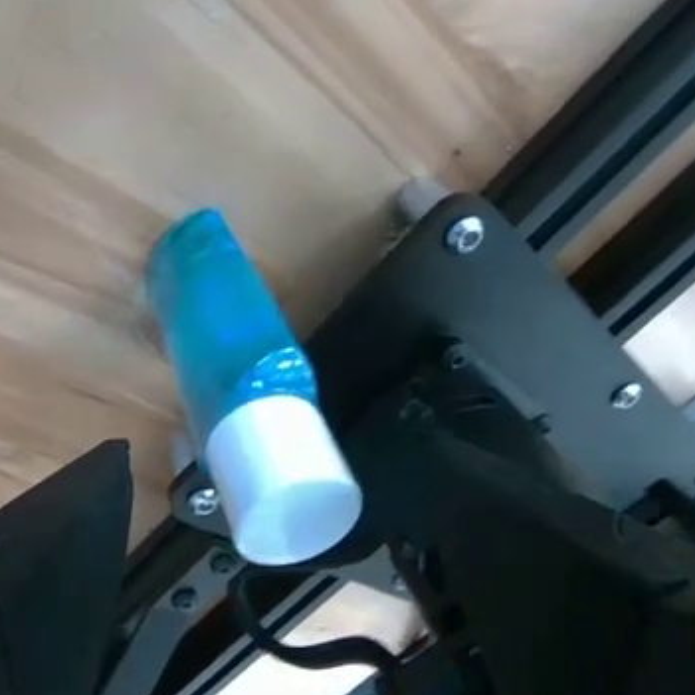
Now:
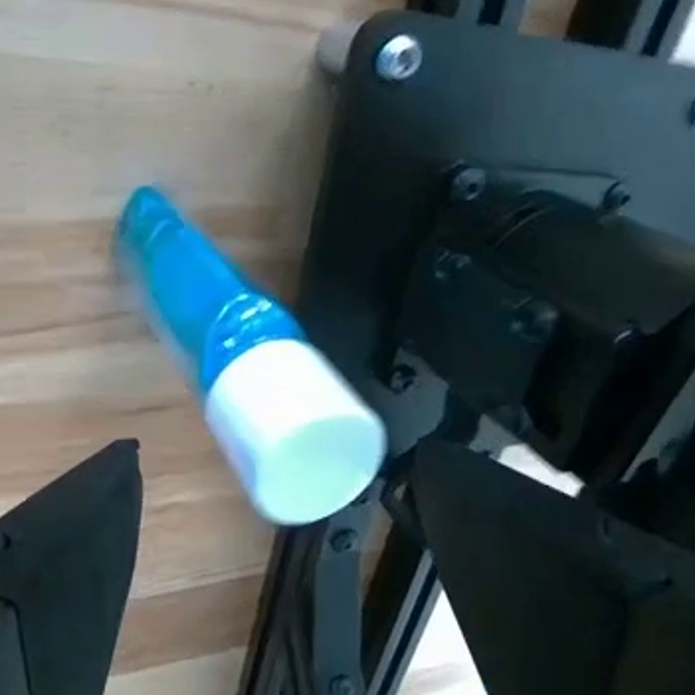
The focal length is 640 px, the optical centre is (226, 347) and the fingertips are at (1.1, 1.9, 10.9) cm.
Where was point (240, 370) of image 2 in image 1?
[261, 409]
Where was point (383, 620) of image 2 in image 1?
[171, 684]
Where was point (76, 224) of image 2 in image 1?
[136, 205]
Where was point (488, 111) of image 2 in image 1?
[492, 309]
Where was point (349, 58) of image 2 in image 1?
[429, 213]
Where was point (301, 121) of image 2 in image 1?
[357, 235]
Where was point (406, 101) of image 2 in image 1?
[451, 269]
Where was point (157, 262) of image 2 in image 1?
[204, 279]
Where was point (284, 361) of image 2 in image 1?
[299, 418]
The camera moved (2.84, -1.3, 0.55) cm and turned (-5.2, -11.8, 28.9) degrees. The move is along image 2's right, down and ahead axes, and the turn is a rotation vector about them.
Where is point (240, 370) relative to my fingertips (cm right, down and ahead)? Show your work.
In image 1: (261, 409)
Lens distortion: small
Without the rotation = (261, 409) rotated by (5.2, 11.8, -28.9) degrees = (403, 295)
Disparity in x = 403 - 240 = 163 px
Pixels from centre = 403 - 226 = 177 px
Depth = (focal length * move right - pixels from centre * move ahead) / disparity = (640 * 2.84 - 177 * 0.55) / 163 = (1817.6 - 97.35) / 163 = 1720.25 / 163 = 10.6 cm
Right of the camera = (x - centre x) * depth / focal length = (240 - 226) * 10.6 / 640 = 0.2 cm
Down from the camera = (y - centre y) * depth / focal length = (370 - 347) * 10.6 / 640 = 0.4 cm
Offset = (right, down, depth) - fingertips = (0.2, 0.4, 10.6) - (1.1, 1.9, 10.9) = (-0.9, -1.5, -0.3) cm
Would closing now pinch that exact spot? maybe
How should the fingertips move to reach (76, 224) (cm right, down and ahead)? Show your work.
In image 1: (136, 205)
Lens distortion: small
Without the rotation = (136, 205) rotated by (5.2, 11.8, -28.9) degrees = (191, 178)
Disparity in x = 191 - 76 = 115 px
Pixels from centre = 191 - 226 = -35 px
Depth = (focal length * move right - pixels from centre * move ahead) / disparity = (640 * 2.84 - (-35) * 0.55) / 115 = (1817.6 - (-19.25)) / 115 = 1836.85 / 115 = 16.0 cm
Right of the camera = (x - centre x) * depth / focal length = (76 - 226) * 16.0 / 640 = -3.8 cm
Down from the camera = (y - centre y) * depth / focal length = (224 - 347) * 16.0 / 640 = -3.1 cm
Offset = (right, down, depth) - fingertips = (-3.8, -3.1, 16.0) - (1.1, 1.9, 10.9) = (-4.9, -5.0, 5.1) cm
Would closing now pinch that exact spot? no
